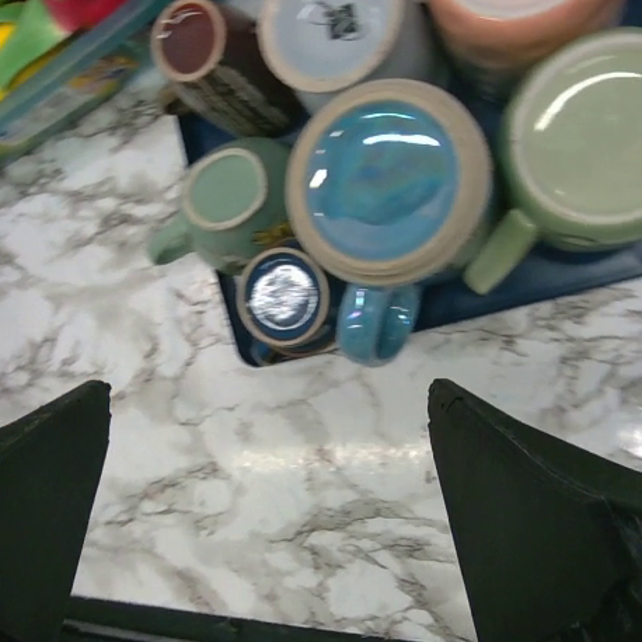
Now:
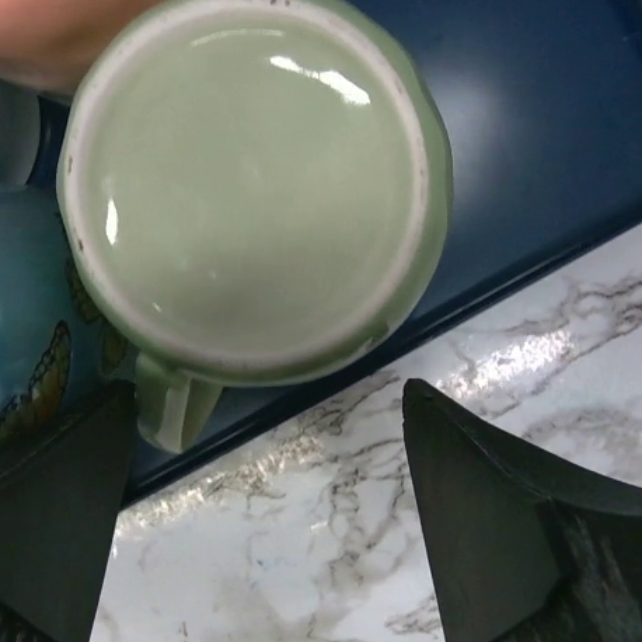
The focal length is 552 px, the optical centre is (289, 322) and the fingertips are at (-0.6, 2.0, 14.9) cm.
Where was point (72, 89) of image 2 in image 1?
[519, 69]
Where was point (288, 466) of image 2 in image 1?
[536, 336]
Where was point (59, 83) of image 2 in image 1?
[508, 66]
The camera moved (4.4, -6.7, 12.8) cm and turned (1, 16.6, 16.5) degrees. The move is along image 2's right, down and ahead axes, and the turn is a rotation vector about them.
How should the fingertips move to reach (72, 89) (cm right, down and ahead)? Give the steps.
In image 1: (519, 69)
Lens distortion: small
Without the rotation = (519, 69) rotated by (-1, -16.6, -16.5) degrees = (275, 65)
Disparity in x = 275 - 72 = 203 px
Pixels from centre = 275 - 289 = -14 px
Depth = (focal length * move right - pixels from centre * move ahead) / disparity = (552 * 4.4 - (-14) * 12.8) / 203 = (2428.8 - (-179.2)) / 203 = 2608 / 203 = 12.8 cm
Right of the camera = (x - centre x) * depth / focal length = (72 - 289) * 12.8 / 552 = -5.0 cm
Down from the camera = (y - centre y) * depth / focal length = (89 - 322) * 12.8 / 552 = -5.4 cm
From the fingertips = (right, down, depth) - fingertips = (-5.0, -5.4, 12.8) - (-0.6, 2.0, 14.9) = (-4.4, -7.4, -2.1) cm
If I closed now, would that point be between the fingertips? no
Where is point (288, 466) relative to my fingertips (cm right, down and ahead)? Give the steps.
In image 1: (536, 336)
Lens distortion: small
Without the rotation = (536, 336) rotated by (-1, -16.6, -16.5) degrees = (359, 301)
Disparity in y = 301 - 466 = -165 px
Pixels from centre = 301 - 322 = -21 px
Depth = (focal length * move down - pixels from centre * move ahead) / disparity = (552 * (-6.7) - (-21) * 12.8) / (-165) = (-3698.4 - (-268.8)) / (-165) = -3429.6 / (-165) = 20.8 cm
Right of the camera = (x - centre x) * depth / focal length = (288 - 289) * 20.8 / 552 = 0.0 cm
Down from the camera = (y - centre y) * depth / focal length = (466 - 322) * 20.8 / 552 = 5.4 cm
From the fingertips = (right, down, depth) - fingertips = (0.0, 5.4, 20.8) - (-0.6, 2.0, 14.9) = (0.6, 3.4, 5.9) cm
If I closed now, would that point be between the fingertips? no
